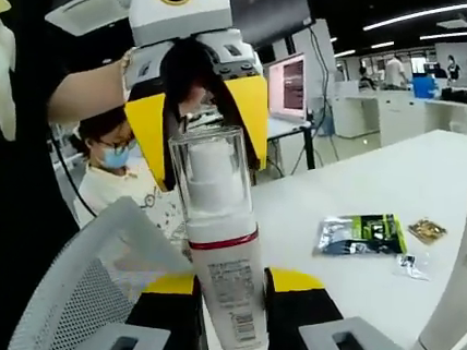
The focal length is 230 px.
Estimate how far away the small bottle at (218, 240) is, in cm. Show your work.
True size ≈ 2.5 cm
Opposite edges: (189, 245), (257, 235)
Apparent size = √((257 − 189)² + (245 − 235)²) = 69 px
Depth = focal length × true size ÷ apparent size = 230 × 2.5 ÷ 69 = 8.3 cm
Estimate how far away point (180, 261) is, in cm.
36.1
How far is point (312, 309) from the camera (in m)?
0.067
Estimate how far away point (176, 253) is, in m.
0.363
